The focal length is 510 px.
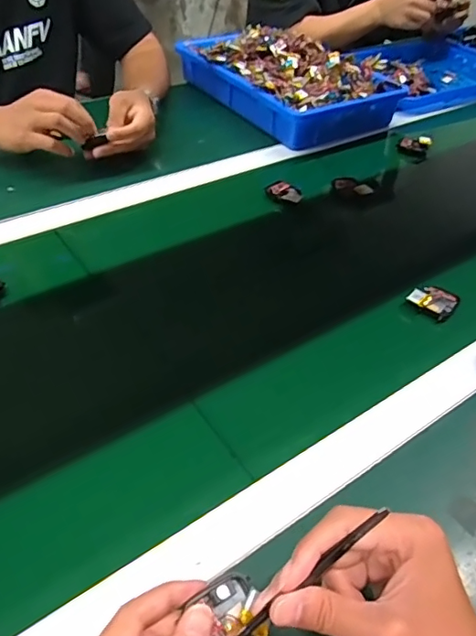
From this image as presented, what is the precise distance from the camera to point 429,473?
0.414 m

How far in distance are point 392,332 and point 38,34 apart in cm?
74.3

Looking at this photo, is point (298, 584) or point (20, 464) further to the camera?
point (20, 464)

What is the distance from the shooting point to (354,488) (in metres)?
0.397

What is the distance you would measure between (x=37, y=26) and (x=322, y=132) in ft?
1.605

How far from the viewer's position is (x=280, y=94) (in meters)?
0.801

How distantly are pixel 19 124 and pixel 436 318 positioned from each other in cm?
54.8

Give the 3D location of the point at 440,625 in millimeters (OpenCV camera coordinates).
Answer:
(103, 156, 255)

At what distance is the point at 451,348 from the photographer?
53.1 cm

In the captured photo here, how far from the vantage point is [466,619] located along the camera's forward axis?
0.856 ft

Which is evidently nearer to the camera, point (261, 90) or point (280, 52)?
point (261, 90)

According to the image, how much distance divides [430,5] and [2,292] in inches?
38.73

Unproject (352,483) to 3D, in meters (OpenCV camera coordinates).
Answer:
(0.090, 0.130, 0.398)

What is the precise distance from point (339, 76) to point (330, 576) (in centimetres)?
78.3

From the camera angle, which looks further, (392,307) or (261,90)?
(261,90)

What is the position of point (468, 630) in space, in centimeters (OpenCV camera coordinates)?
(11.9, 16.1, 25.8)

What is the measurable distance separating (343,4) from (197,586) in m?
1.354

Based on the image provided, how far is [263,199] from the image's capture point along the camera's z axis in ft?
2.309

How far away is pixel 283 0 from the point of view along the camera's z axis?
44.54 inches

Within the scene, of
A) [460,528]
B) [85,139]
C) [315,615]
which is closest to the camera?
[315,615]

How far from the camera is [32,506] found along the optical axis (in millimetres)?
587

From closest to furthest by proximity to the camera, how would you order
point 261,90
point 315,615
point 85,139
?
point 315,615 → point 85,139 → point 261,90

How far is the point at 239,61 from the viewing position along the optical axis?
86.0 cm
